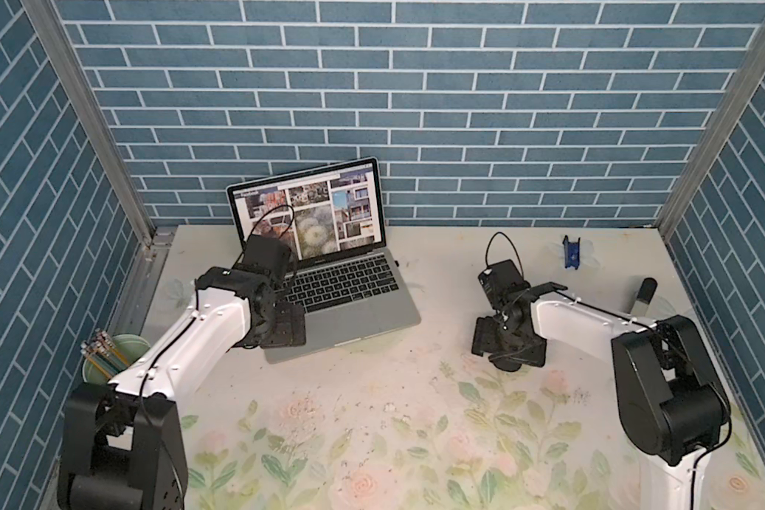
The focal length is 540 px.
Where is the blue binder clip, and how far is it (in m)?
(572, 249), 1.174 m
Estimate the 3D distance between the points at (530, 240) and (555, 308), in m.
0.543
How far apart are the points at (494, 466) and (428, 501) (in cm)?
12.6
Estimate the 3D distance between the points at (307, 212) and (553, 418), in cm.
60.7
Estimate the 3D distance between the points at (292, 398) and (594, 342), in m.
0.543
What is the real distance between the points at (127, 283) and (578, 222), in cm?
103.4
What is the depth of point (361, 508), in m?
0.848
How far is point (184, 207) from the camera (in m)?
1.221
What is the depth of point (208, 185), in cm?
117.4
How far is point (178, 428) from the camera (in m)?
0.480
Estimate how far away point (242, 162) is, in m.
1.124
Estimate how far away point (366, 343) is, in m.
1.036
